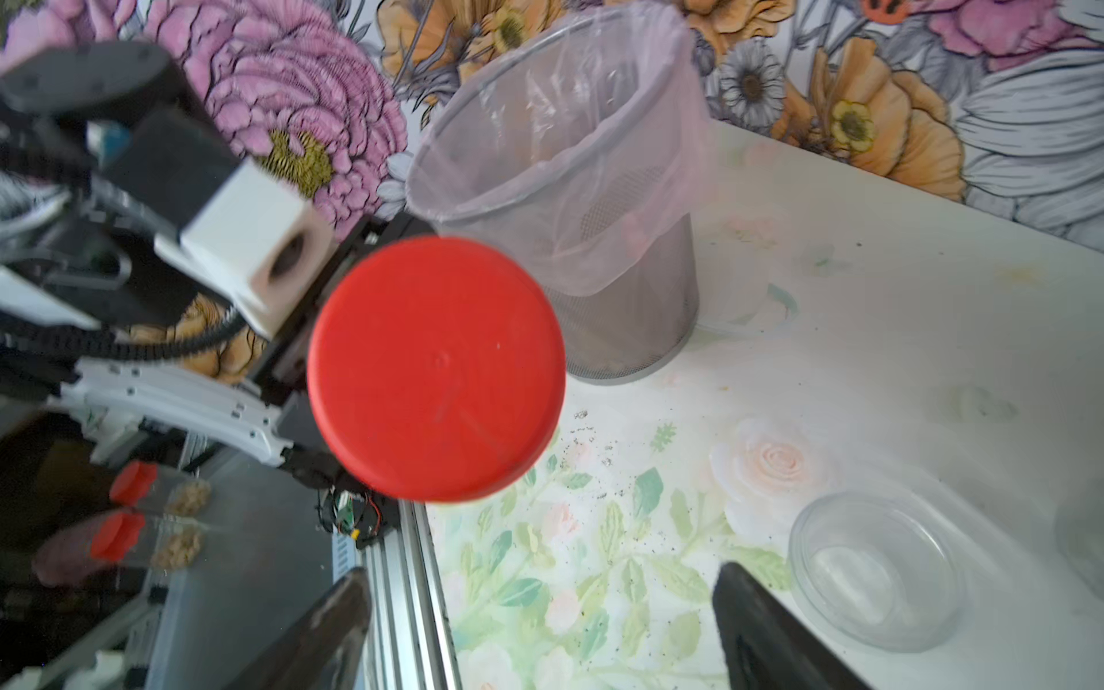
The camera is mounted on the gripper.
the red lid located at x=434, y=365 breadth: 60 millimetres
